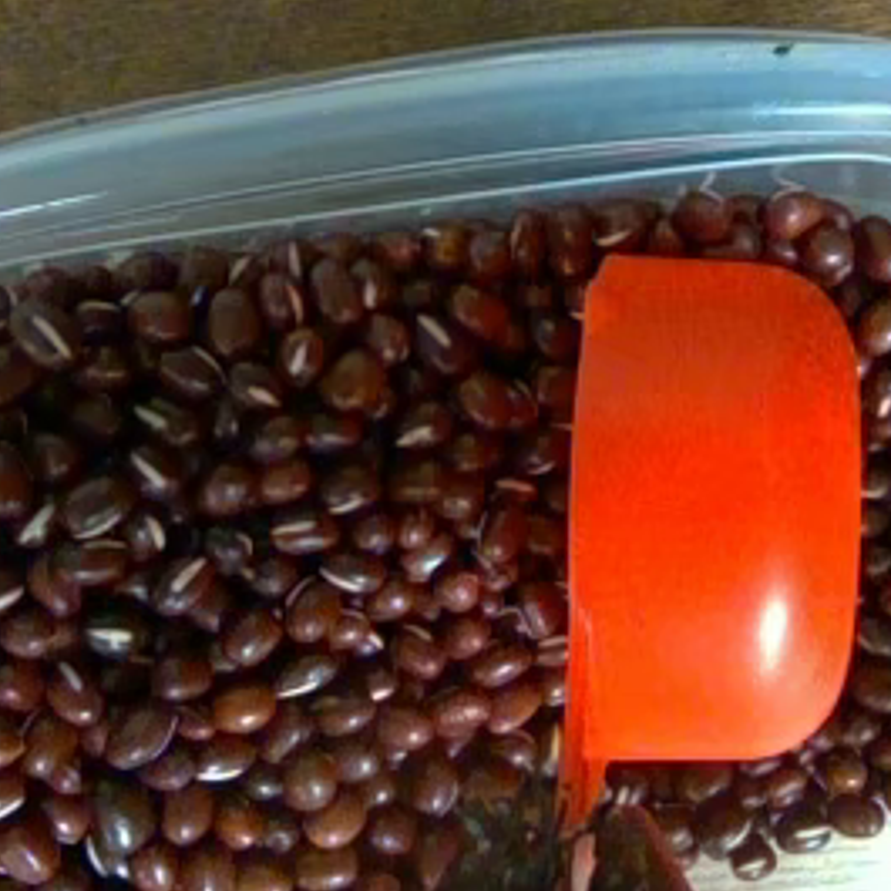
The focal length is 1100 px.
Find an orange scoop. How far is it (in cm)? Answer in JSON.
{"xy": [714, 455], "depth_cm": 10.9}
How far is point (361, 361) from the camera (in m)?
0.122
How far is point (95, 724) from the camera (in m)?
0.119
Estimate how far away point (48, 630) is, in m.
0.116
